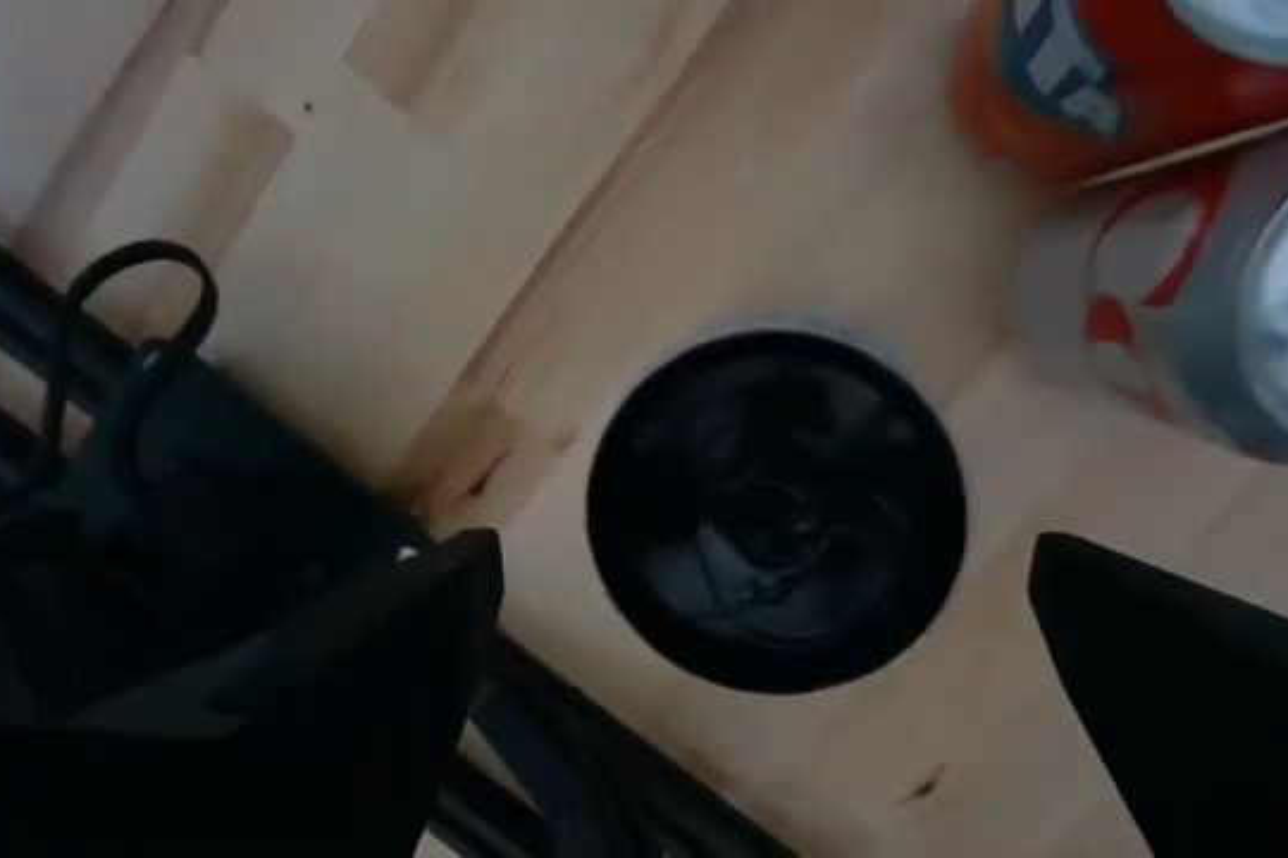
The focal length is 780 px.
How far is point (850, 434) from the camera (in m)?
0.116
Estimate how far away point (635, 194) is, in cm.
25.7
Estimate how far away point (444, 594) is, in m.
0.088
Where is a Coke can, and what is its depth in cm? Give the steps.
Pixel: (1239, 284)
Edges: (1237, 148), (1237, 449)
Apparent size = 449 - 148 = 301 px
Actual size ≈ 5.8 cm
Depth = focal length · actual size / apparent size = 780 · 5.8 / 301 = 15.0 cm
